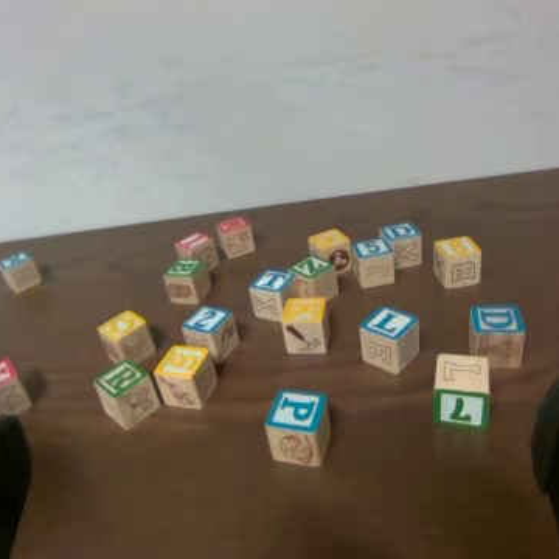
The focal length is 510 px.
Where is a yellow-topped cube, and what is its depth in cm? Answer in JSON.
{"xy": [305, 315], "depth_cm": 36.5}
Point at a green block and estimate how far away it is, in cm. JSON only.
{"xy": [460, 406], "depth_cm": 28.9}
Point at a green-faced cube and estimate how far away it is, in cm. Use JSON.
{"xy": [124, 387], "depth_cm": 32.9}
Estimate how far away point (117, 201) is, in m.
0.63
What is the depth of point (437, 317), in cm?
39.0
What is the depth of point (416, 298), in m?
0.41
